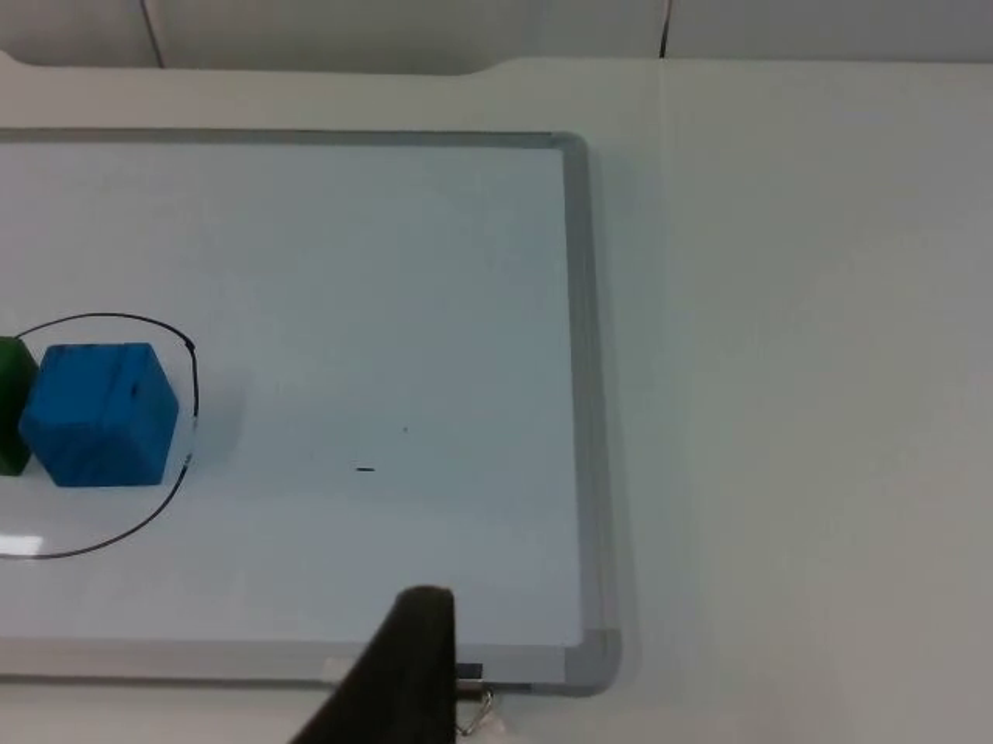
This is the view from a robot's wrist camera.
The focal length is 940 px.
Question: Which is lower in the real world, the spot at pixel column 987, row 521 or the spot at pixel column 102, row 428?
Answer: the spot at pixel column 987, row 521

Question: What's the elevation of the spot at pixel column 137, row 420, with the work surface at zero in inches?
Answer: 1.9 inches

